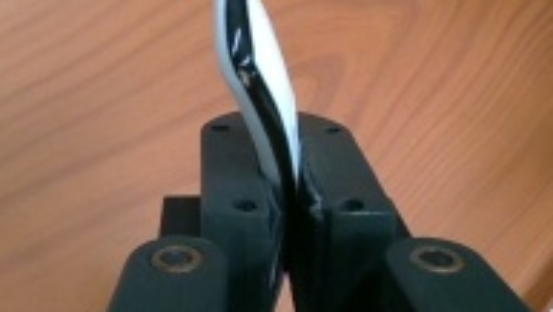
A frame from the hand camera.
How far from the camera would you say the spoon at (x=262, y=81) is? Round it. Reply in plain English.
Answer: It's 0.09 metres away.
Please report the distance between the lens and the spot at pixel (x=187, y=27). Round it. Reply in plain English.
Answer: Its depth is about 0.20 metres.
What's the distance from my viewpoint to the spot at pixel (x=121, y=50)? Round it. Reply in plain English.
Answer: Estimated at 0.19 metres.
Compared with the spot at pixel (x=365, y=241), is the spot at pixel (x=27, y=7) closer to the camera?
Answer: no
What's the camera depth reading for the spot at pixel (x=479, y=164)? Round it. Reply in plain English.
Answer: 0.26 metres or so.
If I'm looking through this camera, how far away is the spot at pixel (x=41, y=127)? Round it. Reply in plain English.
Answer: 0.18 metres, roughly.
I need the actual distance from the spot at pixel (x=187, y=27) to the spoon at (x=262, y=81), not the on-screen one. Round it. Reply in plain English.
Answer: Roughly 0.12 metres in a straight line.
how far away is the spot at pixel (x=41, y=127) from the spot at pixel (x=27, y=7)
Round it. Reply in plain English.
Answer: Approximately 0.04 metres.
